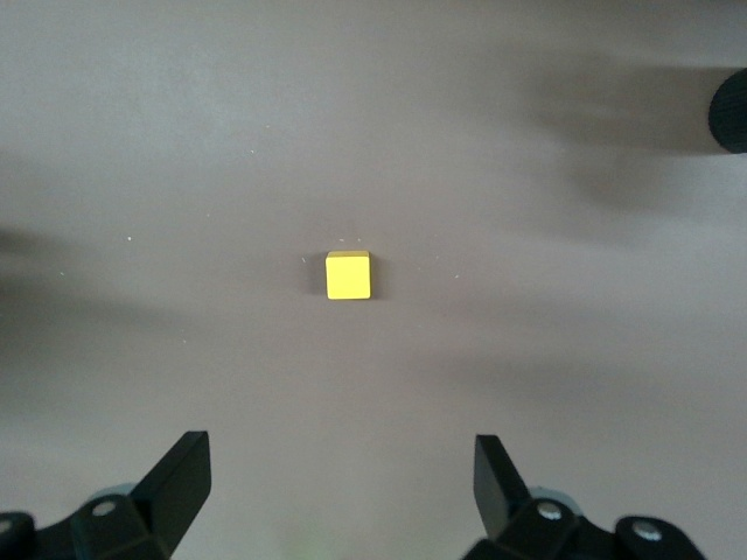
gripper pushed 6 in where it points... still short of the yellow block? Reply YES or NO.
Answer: YES
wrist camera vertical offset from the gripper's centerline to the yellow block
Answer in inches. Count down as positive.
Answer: -0.9
